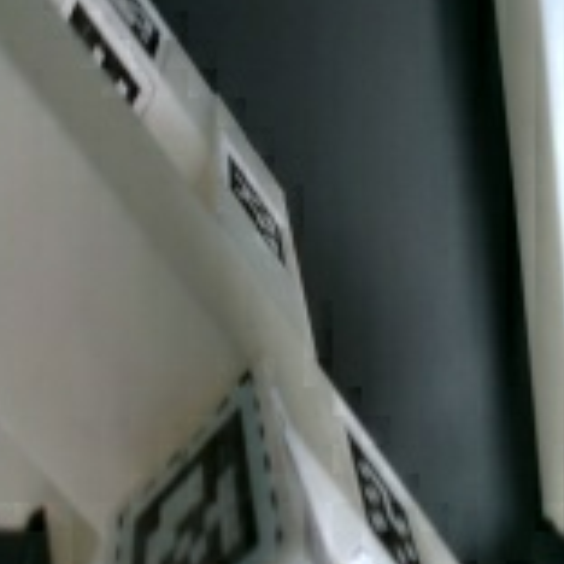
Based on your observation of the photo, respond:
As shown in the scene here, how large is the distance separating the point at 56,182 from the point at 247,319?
0.040 metres

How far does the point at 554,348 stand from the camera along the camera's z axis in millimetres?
198

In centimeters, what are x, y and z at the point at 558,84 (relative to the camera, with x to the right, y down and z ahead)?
(7.9, -3.2, 16.8)

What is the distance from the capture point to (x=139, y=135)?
4.70 inches

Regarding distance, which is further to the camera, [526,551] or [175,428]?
[526,551]

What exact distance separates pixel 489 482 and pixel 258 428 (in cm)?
16.8

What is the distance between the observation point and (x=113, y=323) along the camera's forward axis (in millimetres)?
101

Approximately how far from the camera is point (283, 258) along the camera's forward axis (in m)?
0.158

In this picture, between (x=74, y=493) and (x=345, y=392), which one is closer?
(x=74, y=493)

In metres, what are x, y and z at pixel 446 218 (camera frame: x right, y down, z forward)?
(0.059, -0.013, 0.209)

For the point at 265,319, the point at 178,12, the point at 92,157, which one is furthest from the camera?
the point at 178,12

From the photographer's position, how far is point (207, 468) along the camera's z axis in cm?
9.3

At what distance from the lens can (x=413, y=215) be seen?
207 millimetres

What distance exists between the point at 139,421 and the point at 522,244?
0.496ft

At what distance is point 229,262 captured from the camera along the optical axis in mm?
125

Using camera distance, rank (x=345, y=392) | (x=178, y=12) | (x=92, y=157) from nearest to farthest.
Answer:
(x=92, y=157)
(x=178, y=12)
(x=345, y=392)

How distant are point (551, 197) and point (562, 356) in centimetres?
3.5

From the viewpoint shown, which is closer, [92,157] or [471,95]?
[92,157]

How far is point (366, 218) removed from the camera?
20.6cm

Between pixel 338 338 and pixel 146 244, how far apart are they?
0.410ft

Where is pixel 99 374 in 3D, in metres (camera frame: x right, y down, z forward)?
(-0.033, 0.009, 0.102)

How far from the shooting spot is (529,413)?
0.748 feet

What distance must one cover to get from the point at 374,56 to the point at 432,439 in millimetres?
88
